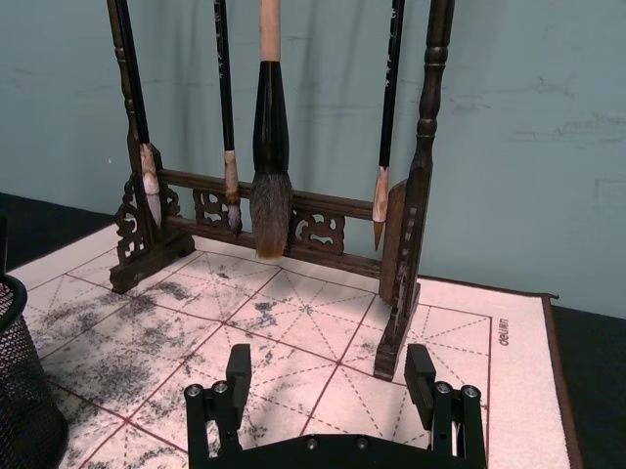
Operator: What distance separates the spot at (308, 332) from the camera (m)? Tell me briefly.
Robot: Maybe 0.304 m.
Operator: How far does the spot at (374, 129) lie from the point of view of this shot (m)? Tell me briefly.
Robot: About 0.363 m from the camera.
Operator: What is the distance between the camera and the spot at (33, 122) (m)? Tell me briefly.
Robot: The camera is 0.505 m from the spot at (33, 122).
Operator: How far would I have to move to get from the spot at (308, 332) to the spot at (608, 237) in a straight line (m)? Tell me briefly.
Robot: About 0.262 m.
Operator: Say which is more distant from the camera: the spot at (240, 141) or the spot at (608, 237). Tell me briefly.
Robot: The spot at (240, 141) is more distant.
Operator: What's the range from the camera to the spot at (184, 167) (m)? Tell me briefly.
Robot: It's 0.467 m away.
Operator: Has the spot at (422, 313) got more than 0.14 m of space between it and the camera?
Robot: yes
